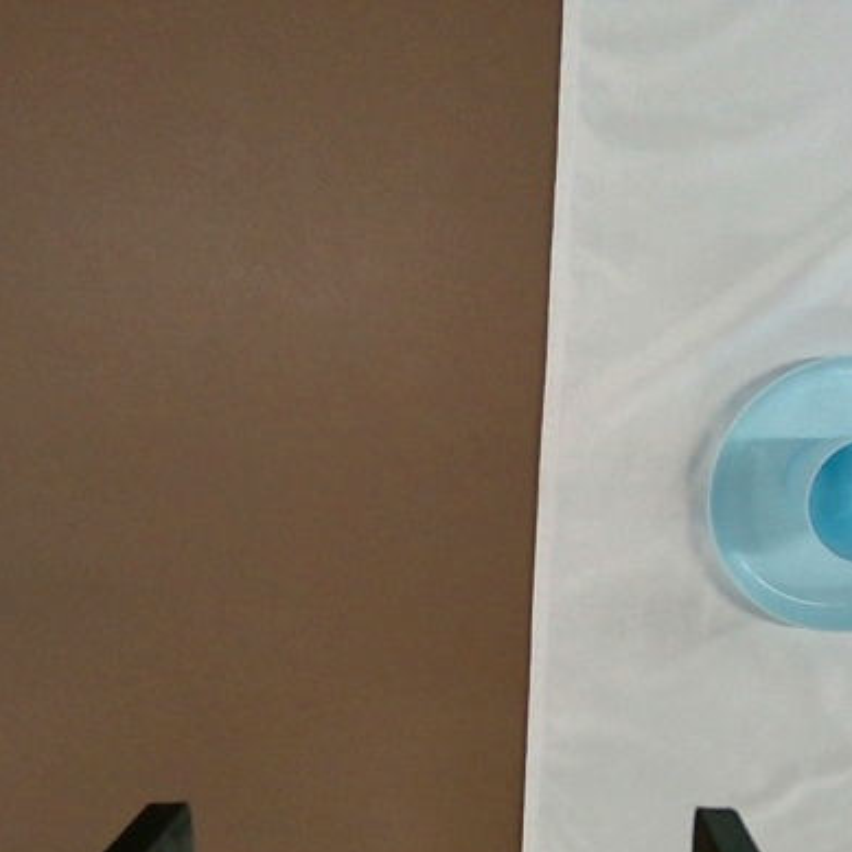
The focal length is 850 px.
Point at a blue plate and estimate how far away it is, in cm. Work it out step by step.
Position in the image: (850, 493)
Edge pixels: (850, 358), (850, 629)
Size in the image = 629 − 358 = 271 px
Real size ≈ 18.1 cm
Depth = focal length × real size ÷ size in the image = 850 × 18.1 ÷ 271 = 56.8 cm
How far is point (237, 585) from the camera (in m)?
0.606
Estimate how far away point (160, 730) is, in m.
0.633
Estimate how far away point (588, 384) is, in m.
0.561
